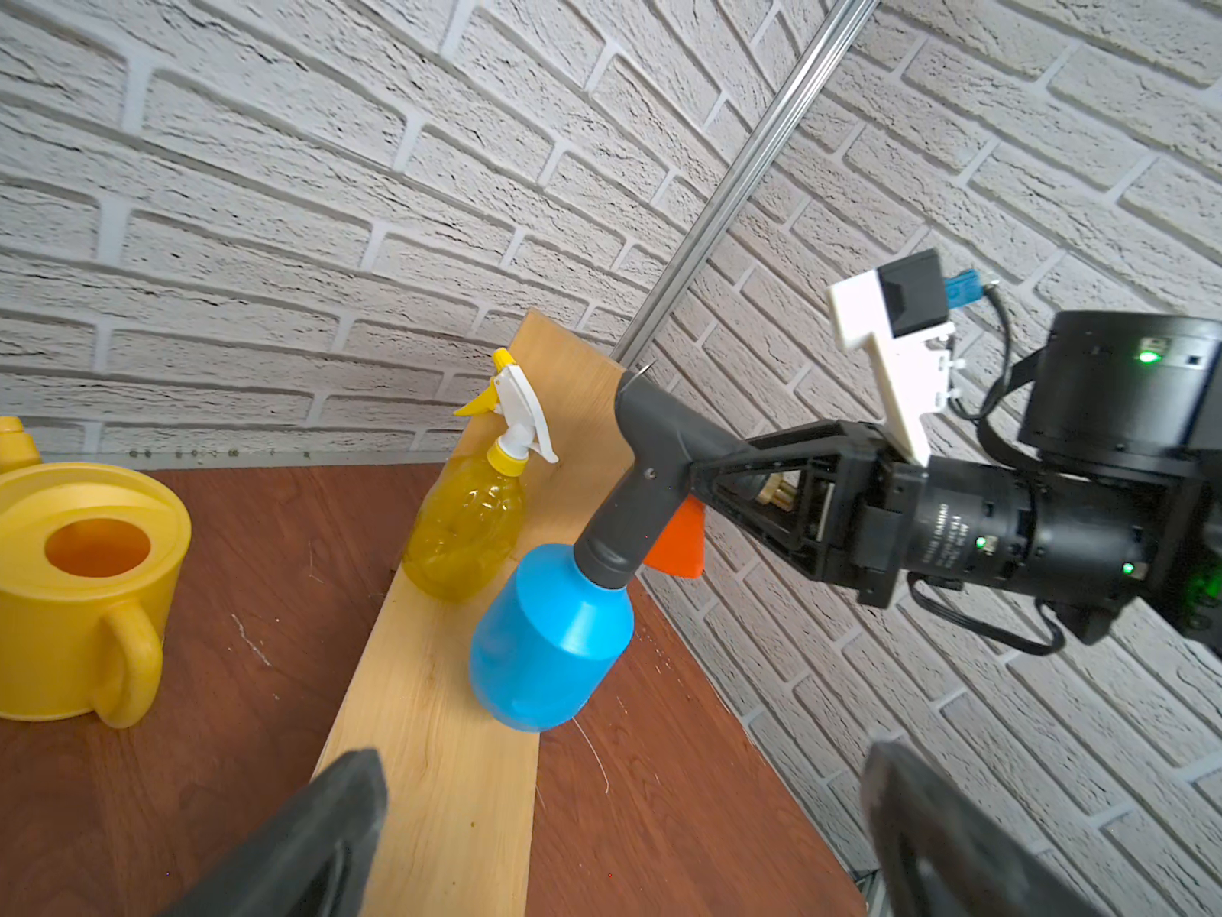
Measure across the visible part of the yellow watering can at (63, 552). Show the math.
True size: about 14.8 cm
Opposite edges: (27, 720), (83, 462)
Size in the image = sqrt((83 - 27)^2 + (720 - 462)^2) = 264 px
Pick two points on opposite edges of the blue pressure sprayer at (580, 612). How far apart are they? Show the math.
True size: about 24.1 cm
Opposite edges: (514, 727), (696, 413)
Size in the image = sqrt((696 - 514)^2 + (727 - 413)^2) = 363 px
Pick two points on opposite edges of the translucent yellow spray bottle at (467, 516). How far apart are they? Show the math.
True size: about 19.2 cm
Opposite edges: (430, 593), (530, 386)
Size in the image = sqrt((530 - 430)^2 + (593 - 386)^2) = 230 px
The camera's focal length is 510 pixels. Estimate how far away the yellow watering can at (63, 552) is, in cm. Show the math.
Depth = focal length * true size / size in the image = 510 * 14.8 / 264 = 28.6 cm
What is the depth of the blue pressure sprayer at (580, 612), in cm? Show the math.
Depth = focal length * true size / size in the image = 510 * 24.1 / 363 = 33.9 cm
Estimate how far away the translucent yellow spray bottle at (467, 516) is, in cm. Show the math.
Depth = focal length * true size / size in the image = 510 * 19.2 / 230 = 42.6 cm
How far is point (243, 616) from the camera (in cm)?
42.4
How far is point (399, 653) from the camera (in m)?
0.398
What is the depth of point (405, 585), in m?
0.444
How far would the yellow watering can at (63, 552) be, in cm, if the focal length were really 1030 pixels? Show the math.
Depth = focal length * true size / size in the image = 1030 * 14.8 / 264 = 57.7 cm
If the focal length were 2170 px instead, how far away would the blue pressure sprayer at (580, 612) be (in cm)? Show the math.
Depth = focal length * true size / size in the image = 2170 * 24.1 / 363 = 144.1 cm
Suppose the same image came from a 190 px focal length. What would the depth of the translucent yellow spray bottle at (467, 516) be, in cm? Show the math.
Depth = focal length * true size / size in the image = 190 * 19.2 / 230 = 15.9 cm
